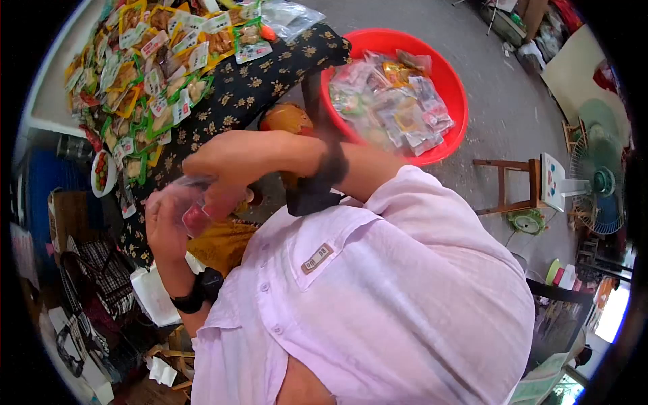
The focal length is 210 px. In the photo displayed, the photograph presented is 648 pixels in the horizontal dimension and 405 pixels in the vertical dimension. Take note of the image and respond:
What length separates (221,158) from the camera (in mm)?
188

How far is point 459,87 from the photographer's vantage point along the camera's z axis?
669mm

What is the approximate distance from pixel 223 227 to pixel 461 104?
100.5cm

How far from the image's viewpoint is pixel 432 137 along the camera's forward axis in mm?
734

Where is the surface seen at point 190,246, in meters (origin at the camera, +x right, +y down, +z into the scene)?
(-0.324, 0.104, 0.413)

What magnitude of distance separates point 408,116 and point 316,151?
69.4 cm

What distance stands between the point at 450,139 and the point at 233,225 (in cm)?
86.3

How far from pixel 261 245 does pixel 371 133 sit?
1.983 ft

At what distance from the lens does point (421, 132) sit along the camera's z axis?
733 millimetres

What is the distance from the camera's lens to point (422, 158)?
0.734m

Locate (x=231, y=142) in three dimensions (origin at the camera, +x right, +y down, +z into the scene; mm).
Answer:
(-98, -63, 192)

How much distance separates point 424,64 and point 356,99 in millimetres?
415

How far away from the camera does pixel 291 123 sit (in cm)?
39.9

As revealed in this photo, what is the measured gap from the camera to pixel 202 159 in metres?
0.189

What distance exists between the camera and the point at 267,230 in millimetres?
351

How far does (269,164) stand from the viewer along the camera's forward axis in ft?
0.652

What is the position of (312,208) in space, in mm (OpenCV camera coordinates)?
(-16, 7, 257)

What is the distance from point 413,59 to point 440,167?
0.543 metres
